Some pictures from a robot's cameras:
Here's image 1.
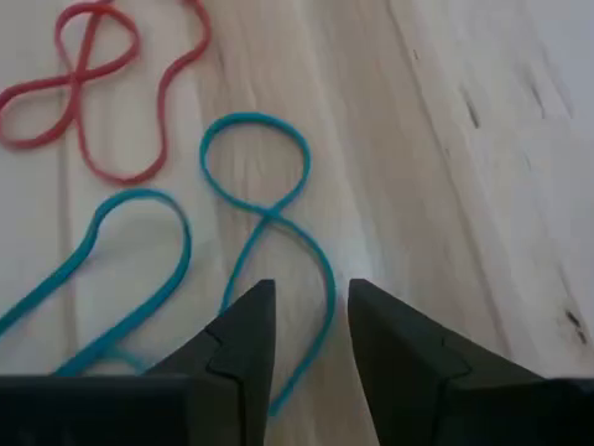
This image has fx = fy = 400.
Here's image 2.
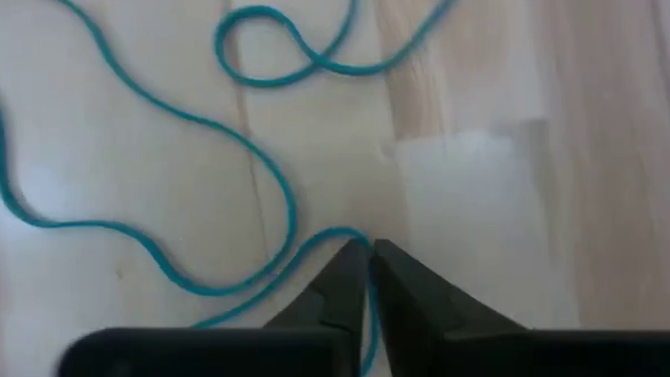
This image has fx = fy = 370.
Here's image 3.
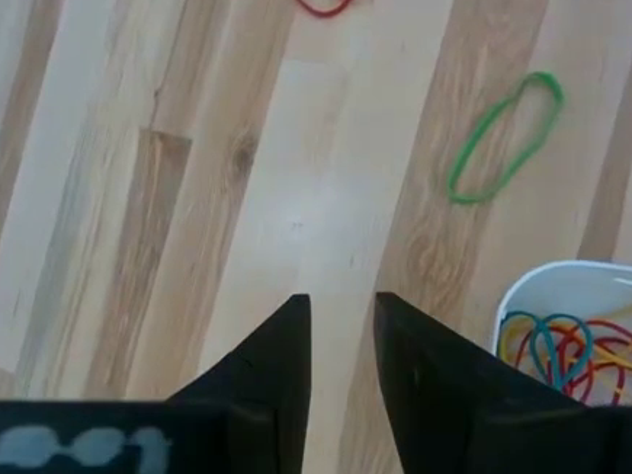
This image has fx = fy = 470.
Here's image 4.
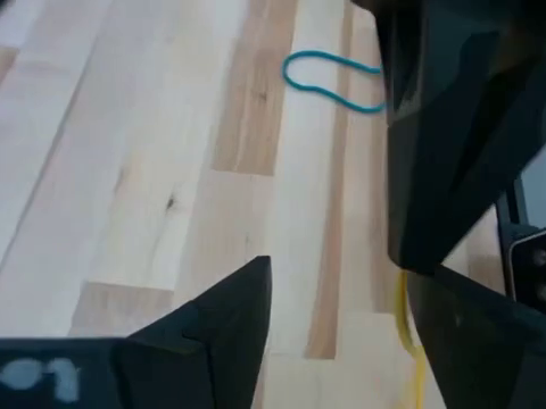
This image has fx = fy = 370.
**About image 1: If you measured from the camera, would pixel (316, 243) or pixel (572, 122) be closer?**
pixel (316, 243)

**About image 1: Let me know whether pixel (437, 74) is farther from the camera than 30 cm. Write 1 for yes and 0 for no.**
0

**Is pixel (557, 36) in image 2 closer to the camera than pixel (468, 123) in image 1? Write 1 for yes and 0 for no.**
1

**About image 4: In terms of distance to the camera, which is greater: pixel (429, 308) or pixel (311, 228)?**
pixel (311, 228)

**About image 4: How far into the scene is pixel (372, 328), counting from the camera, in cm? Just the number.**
19.0

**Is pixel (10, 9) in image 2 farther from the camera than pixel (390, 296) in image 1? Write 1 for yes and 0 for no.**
1

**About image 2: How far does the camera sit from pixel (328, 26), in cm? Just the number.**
11.4

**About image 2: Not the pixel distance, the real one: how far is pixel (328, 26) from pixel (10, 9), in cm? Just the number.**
11.1

